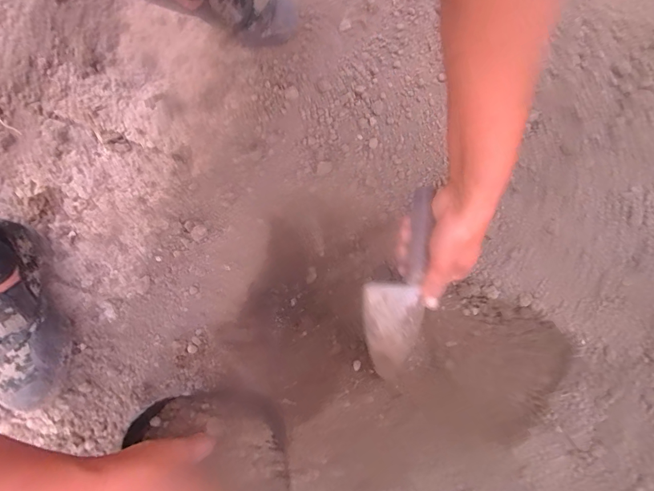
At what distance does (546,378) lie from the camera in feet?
1.420

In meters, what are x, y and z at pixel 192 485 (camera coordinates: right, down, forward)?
(-0.104, 0.185, 0.267)

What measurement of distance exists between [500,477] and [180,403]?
0.379 metres

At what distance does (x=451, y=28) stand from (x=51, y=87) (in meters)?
0.622

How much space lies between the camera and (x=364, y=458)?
1.391ft

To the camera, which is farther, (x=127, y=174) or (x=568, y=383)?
(x=127, y=174)

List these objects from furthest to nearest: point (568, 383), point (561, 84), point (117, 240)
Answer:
1. point (561, 84)
2. point (117, 240)
3. point (568, 383)

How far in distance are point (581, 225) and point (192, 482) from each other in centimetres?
53.1

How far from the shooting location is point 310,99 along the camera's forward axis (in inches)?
20.53

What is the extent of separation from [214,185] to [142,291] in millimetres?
173

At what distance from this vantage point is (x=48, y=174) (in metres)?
0.513

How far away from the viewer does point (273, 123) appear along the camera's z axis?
506 millimetres

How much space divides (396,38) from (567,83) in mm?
284

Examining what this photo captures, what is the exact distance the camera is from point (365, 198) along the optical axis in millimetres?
510

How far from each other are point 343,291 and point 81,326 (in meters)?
0.360

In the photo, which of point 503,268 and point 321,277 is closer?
point 503,268

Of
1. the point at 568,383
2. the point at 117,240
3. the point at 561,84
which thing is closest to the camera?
the point at 568,383

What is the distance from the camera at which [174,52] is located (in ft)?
1.911

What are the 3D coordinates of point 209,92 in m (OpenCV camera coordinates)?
(-0.185, -0.242, 0.545)

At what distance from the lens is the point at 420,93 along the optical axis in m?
0.556

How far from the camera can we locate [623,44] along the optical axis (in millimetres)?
561

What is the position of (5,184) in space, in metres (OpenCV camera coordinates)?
(-0.474, -0.090, 0.511)

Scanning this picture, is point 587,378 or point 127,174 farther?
point 127,174
